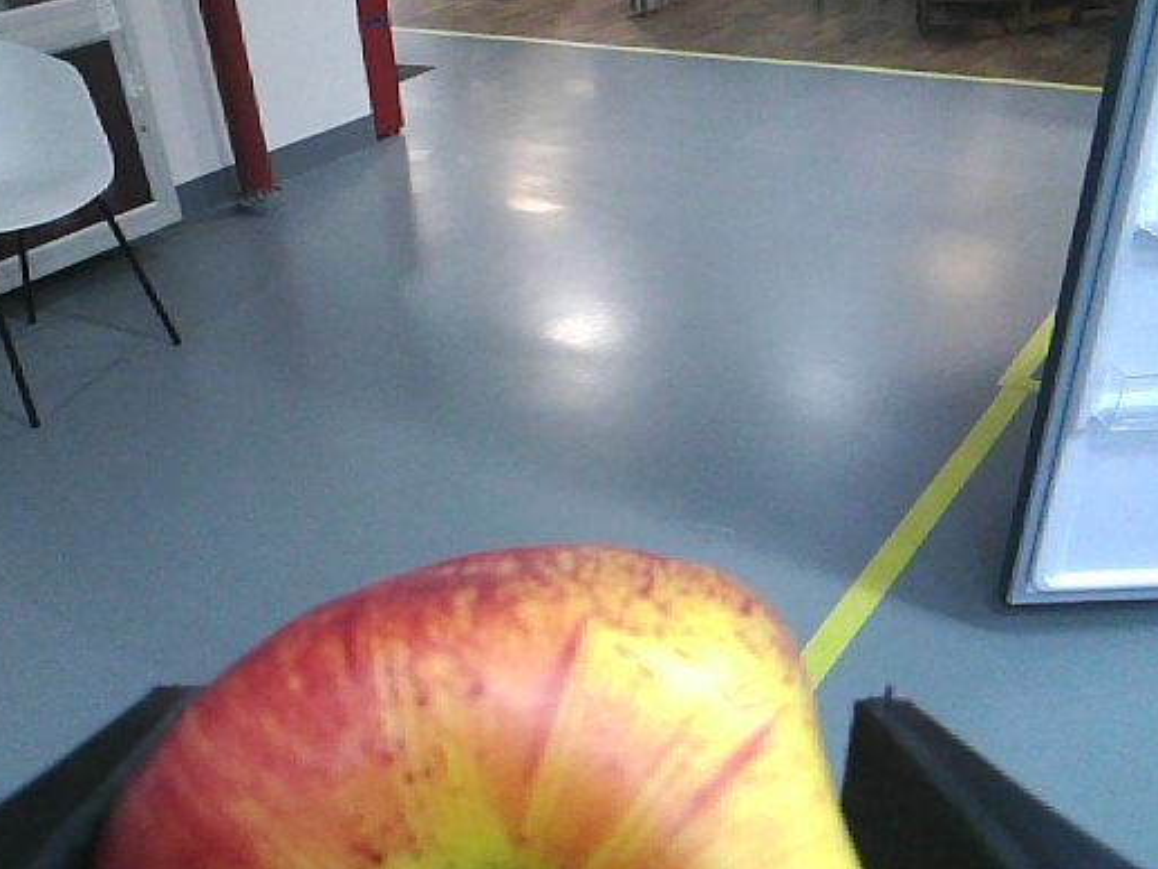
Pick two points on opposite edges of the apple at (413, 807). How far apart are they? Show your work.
Physical size ≈ 6.0 cm
Opposite edges: (115, 807), (838, 807)
Size in pixels = 838 − 115 = 723 px
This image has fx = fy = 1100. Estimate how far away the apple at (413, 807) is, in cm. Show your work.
Depth = focal length × physical size ÷ size in pixels = 1100 × 6.0 ÷ 723 = 9.1 cm
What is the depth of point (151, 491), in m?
2.345
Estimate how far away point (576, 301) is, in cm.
301.7
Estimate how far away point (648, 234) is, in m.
3.386
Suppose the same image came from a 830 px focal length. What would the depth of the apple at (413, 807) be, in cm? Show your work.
Depth = focal length × physical size ÷ size in pixels = 830 × 6.0 ÷ 723 = 6.9 cm
